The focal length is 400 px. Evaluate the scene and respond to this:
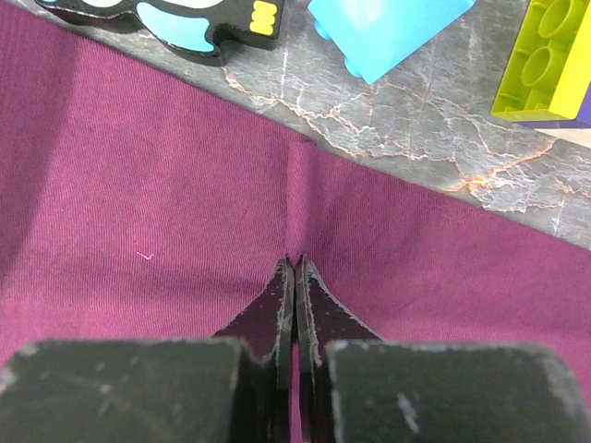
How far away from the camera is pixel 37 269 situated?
144 millimetres

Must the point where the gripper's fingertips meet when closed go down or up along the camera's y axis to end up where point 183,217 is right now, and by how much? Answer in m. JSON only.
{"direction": "up", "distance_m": 0.019}

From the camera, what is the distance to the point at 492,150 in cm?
15.2

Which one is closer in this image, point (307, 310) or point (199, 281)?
point (307, 310)

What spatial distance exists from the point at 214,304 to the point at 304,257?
0.131 feet

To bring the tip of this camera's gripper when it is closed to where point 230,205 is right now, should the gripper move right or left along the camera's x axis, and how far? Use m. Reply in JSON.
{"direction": "left", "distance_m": 0.024}

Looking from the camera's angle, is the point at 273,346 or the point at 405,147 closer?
the point at 273,346

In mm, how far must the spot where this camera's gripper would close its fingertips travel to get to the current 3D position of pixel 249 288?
20

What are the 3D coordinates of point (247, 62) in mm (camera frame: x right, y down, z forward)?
(-17, -55, 138)

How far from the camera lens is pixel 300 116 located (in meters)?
0.143

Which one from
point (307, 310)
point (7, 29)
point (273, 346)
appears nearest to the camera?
point (273, 346)

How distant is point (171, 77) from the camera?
13.7 cm

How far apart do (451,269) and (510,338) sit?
4.4 cm

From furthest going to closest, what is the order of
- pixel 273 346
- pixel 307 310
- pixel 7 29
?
pixel 7 29
pixel 307 310
pixel 273 346

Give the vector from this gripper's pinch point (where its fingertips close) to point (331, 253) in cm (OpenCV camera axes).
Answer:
(1.3, -0.5, 0.4)

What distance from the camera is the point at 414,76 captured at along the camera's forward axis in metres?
0.144

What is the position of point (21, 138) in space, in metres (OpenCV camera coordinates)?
(-0.094, -0.028, 0.137)

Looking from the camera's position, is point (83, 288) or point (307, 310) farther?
point (83, 288)

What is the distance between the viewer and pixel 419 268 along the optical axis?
157mm

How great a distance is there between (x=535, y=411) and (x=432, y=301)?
0.137 m

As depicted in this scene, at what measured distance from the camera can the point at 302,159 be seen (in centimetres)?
14.3

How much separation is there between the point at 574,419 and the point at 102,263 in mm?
148

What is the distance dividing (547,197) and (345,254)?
8.5 centimetres

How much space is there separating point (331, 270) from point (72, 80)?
113 mm

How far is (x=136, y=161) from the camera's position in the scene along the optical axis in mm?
142

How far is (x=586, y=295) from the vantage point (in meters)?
0.167

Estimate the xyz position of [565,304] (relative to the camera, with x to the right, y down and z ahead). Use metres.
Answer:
(0.115, 0.035, 0.167)
